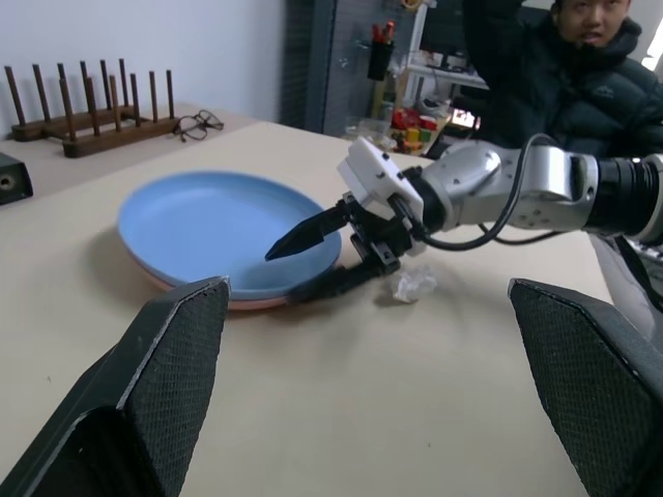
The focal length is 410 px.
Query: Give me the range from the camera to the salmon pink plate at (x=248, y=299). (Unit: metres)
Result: 0.31 m, roughly.
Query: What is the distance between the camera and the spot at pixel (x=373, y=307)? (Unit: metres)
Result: It's about 0.35 m away.
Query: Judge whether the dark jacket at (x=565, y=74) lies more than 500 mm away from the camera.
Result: Yes
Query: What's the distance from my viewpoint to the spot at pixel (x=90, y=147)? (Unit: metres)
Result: Roughly 0.57 m from the viewpoint.
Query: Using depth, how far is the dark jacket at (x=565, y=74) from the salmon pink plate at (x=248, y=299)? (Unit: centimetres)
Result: They're about 103 cm apart.
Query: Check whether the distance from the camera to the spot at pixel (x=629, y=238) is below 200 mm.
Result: No
